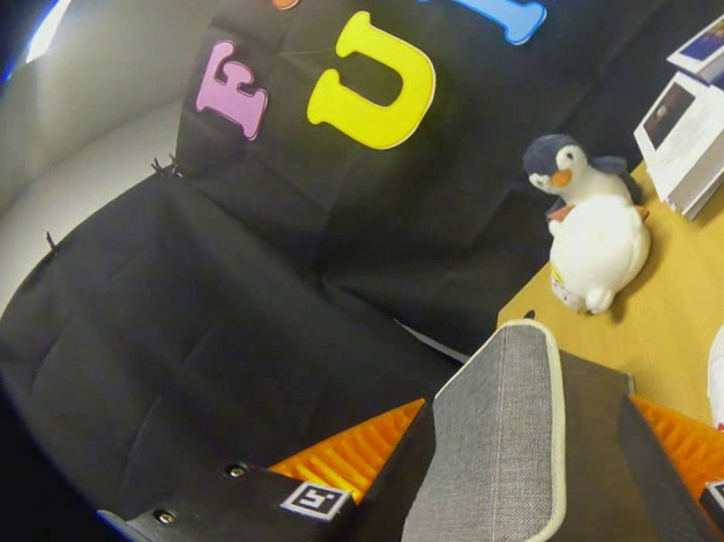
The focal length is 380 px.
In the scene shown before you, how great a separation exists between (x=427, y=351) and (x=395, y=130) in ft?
2.429

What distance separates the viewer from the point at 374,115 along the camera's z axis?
849mm

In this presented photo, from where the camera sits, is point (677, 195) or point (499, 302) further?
point (499, 302)

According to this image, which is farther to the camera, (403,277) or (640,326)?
(403,277)

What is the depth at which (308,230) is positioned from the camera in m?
1.174

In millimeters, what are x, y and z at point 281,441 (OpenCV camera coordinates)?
(-243, 462, 845)

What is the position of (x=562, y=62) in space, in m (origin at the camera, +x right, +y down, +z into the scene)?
(0.357, -0.493, 0.578)

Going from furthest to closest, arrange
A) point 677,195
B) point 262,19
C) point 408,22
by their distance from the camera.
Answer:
point 262,19
point 408,22
point 677,195

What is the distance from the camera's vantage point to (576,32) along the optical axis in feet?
1.705

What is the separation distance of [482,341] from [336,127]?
2.871ft

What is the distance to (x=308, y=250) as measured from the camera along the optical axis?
123.3 centimetres

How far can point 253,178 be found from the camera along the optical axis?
115.2 centimetres

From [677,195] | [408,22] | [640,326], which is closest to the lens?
[677,195]

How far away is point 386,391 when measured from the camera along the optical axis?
1.021 meters

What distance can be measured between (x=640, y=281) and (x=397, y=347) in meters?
0.808

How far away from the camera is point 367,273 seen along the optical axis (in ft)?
3.894

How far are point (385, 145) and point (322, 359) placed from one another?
65.8 centimetres

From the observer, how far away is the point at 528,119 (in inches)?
27.22

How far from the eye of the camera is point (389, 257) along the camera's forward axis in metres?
1.109

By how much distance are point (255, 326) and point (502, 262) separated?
716 millimetres

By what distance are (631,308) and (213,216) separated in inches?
48.79

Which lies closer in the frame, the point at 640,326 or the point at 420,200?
the point at 640,326

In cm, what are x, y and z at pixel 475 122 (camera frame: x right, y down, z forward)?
(22.6, -37.7, 75.2)
